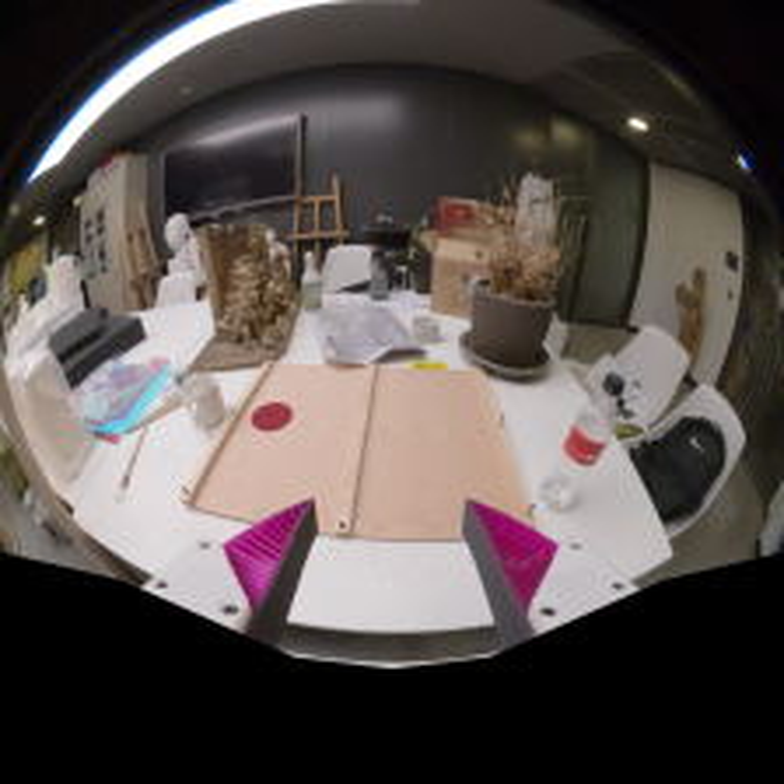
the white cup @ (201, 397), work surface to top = 85 mm
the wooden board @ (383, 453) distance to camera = 529 mm
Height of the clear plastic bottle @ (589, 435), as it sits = 226 mm
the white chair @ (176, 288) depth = 1647 mm
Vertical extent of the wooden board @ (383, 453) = 18 mm
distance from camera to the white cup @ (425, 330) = 853 mm
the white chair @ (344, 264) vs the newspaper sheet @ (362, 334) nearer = The newspaper sheet
